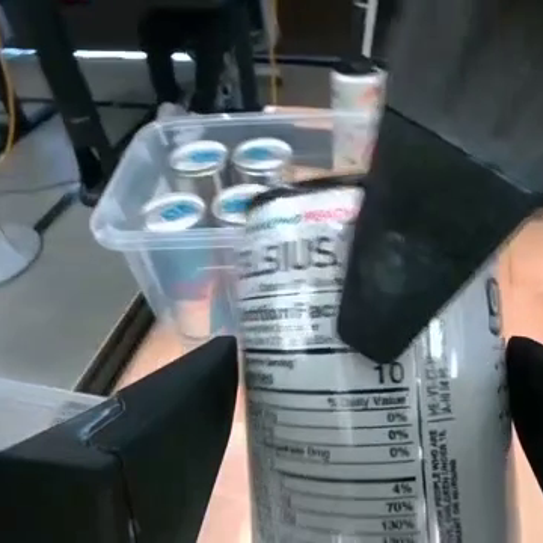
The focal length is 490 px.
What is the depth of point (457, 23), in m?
0.07
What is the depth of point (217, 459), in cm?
9.6
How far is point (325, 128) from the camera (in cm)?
47.5
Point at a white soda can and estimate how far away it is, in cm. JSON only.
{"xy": [382, 436], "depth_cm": 8.8}
